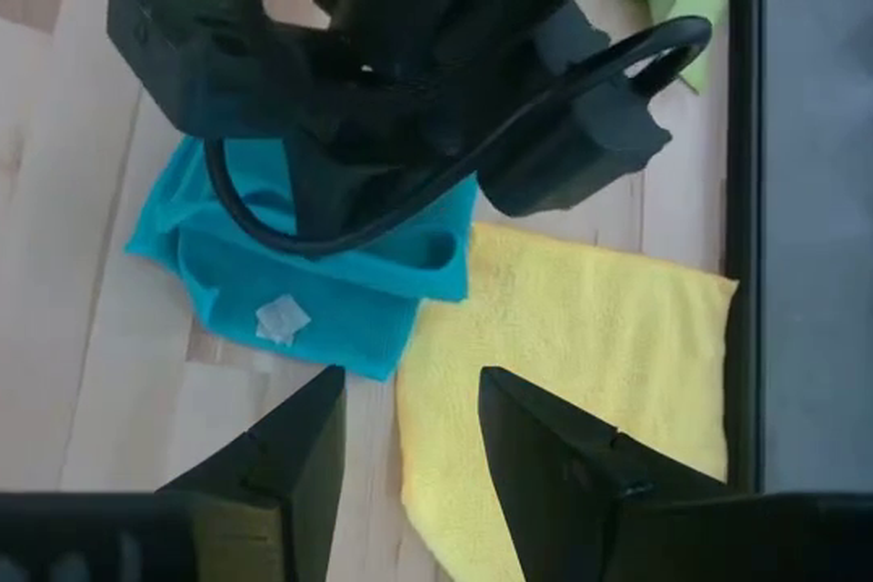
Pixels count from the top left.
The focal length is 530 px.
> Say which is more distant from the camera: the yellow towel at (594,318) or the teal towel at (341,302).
The yellow towel.
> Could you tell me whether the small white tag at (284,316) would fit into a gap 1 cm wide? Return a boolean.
False
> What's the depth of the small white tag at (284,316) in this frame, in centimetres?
27.1 cm.
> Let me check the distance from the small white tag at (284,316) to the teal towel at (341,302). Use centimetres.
3.2 cm.
